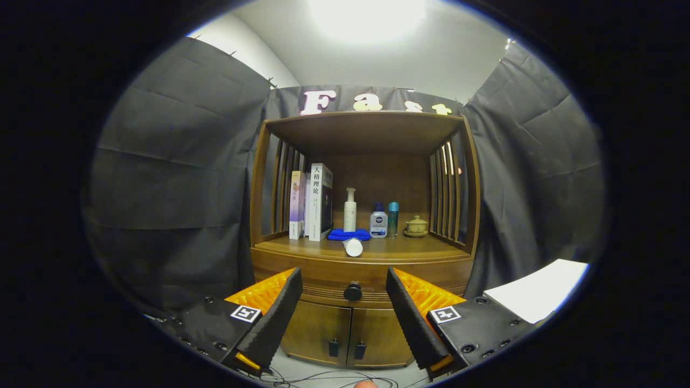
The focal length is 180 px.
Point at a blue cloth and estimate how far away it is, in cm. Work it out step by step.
Pixel: (338, 236)
Edge pixels: (329, 234), (369, 234)
Size in the image = 369 - 329 = 40 px
Actual size: about 12.6 cm
Distance from the camera = focal length * actual size / size in the image = 180 * 12.6 / 40 = 56.7 cm
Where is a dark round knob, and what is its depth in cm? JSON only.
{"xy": [353, 291], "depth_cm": 31.4}
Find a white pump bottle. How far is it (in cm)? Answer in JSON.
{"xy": [351, 205], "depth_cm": 60.8}
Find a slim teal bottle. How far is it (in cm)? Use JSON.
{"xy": [394, 206], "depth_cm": 59.4}
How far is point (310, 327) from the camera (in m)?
0.352
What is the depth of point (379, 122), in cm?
43.3
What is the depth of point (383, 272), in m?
0.339
